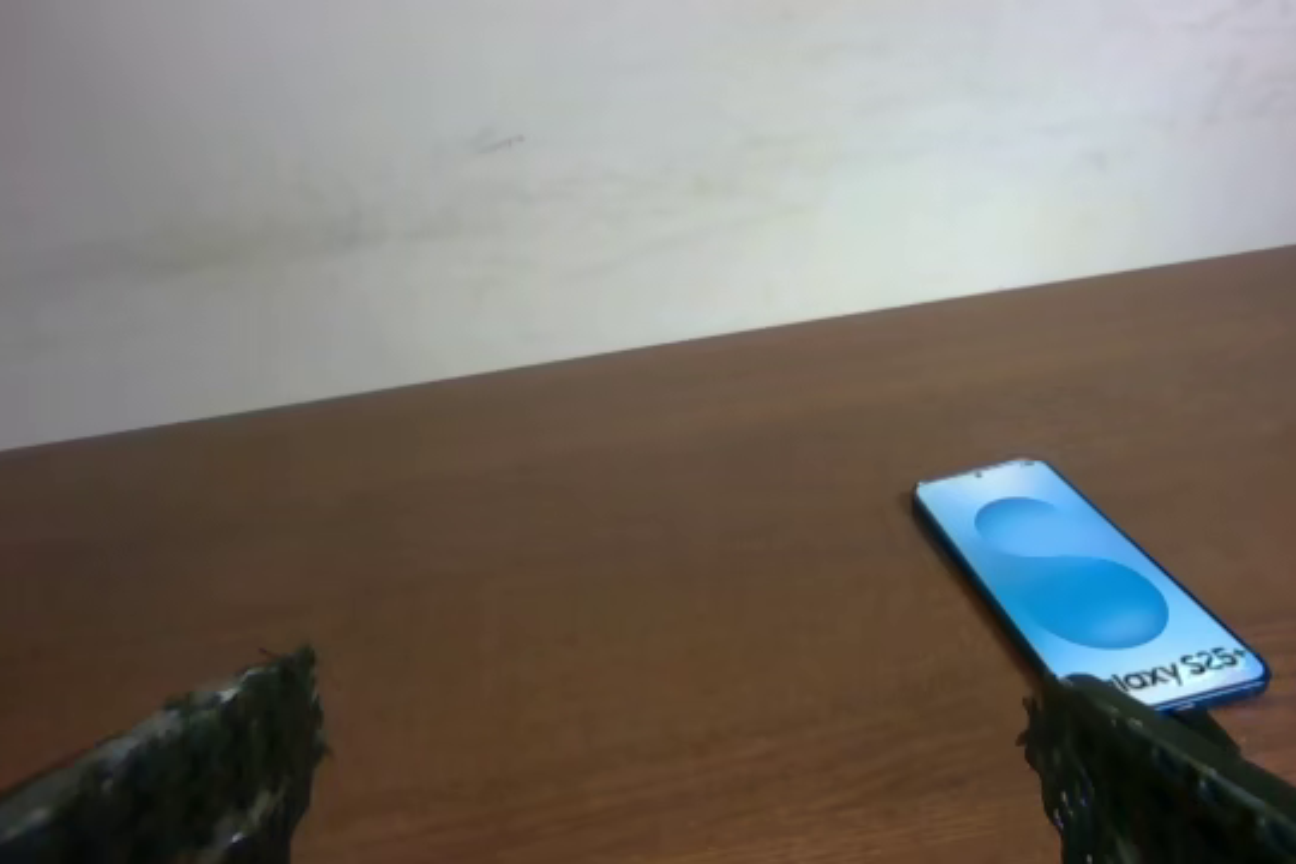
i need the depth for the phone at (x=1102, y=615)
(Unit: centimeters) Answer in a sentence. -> The estimated depth of the phone at (x=1102, y=615) from the camera is 31.6 cm.
